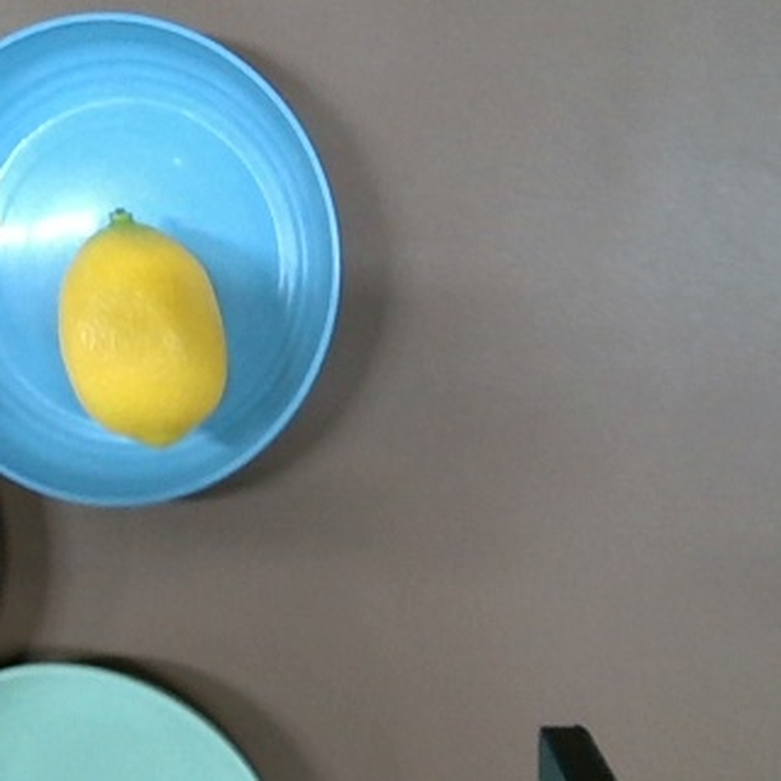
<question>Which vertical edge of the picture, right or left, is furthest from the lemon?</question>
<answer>right</answer>
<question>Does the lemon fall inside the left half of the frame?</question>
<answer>yes</answer>
